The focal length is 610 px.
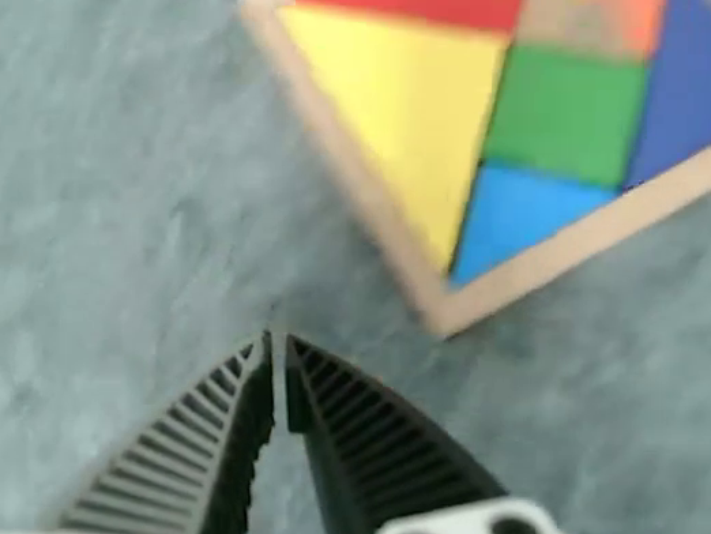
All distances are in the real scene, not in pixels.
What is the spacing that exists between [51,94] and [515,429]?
0.571 feet

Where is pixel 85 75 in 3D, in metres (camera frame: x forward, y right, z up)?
(0.195, -0.088, 0.062)

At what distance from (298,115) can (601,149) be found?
8.5cm

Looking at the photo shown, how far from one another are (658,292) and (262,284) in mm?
105

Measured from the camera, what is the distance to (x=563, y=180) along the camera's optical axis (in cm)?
16.2

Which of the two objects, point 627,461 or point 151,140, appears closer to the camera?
point 627,461

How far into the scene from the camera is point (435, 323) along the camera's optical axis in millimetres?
165

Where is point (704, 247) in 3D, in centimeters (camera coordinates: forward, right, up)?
(16.2, 9.0, 0.5)

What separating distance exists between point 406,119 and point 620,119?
5.5cm

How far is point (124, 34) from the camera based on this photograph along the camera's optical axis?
7.71 inches

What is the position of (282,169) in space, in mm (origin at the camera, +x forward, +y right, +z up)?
(181, -22, 29)

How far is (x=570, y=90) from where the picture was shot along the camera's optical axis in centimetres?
16.4

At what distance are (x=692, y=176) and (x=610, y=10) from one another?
0.05m

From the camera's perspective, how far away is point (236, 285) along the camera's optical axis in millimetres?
177

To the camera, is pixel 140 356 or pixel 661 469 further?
pixel 140 356

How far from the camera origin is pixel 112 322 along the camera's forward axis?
18.0 centimetres

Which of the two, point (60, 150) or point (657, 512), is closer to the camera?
point (657, 512)

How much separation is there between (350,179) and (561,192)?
56mm

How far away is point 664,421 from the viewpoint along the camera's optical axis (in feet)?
0.52

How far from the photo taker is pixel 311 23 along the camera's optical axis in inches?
6.98

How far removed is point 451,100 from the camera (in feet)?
0.55
